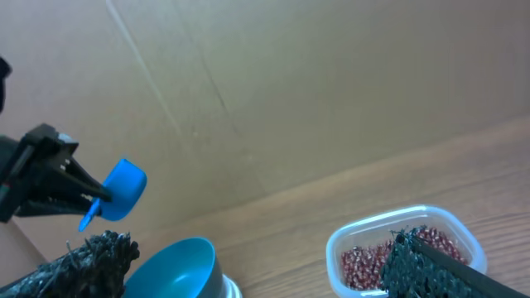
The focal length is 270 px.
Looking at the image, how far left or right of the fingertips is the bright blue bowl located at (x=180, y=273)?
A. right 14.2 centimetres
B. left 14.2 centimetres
B.
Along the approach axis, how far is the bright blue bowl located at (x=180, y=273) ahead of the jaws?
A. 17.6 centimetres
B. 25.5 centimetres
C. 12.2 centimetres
B.
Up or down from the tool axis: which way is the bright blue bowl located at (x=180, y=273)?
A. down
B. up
A.
